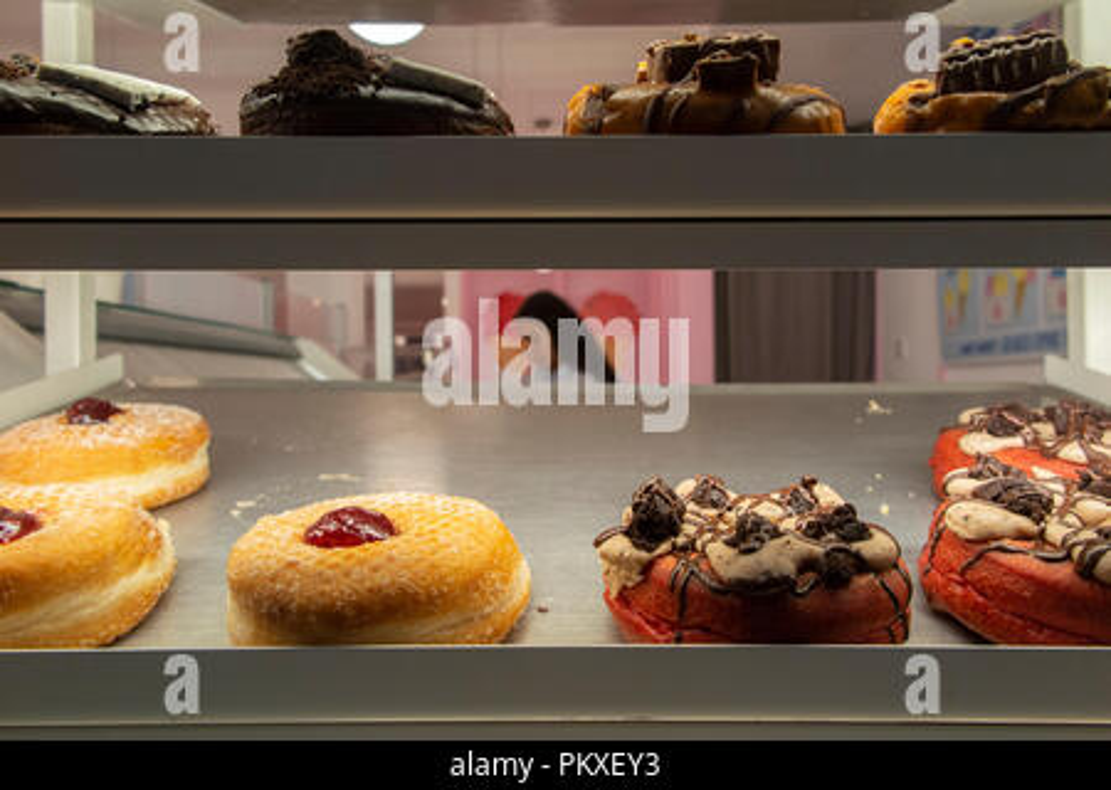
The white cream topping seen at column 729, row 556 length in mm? approx. 89 mm
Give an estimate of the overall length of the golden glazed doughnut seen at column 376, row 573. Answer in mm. approx. 92 mm
